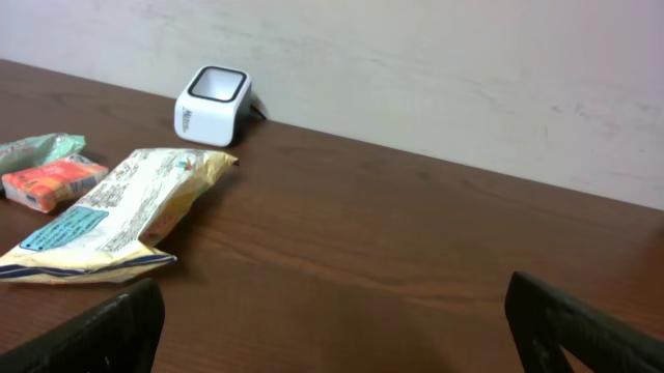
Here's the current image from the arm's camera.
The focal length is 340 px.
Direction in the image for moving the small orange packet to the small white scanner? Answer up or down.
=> up
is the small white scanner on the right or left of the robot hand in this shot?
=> left
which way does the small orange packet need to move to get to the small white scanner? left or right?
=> right
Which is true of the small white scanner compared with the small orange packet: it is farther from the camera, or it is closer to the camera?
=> farther
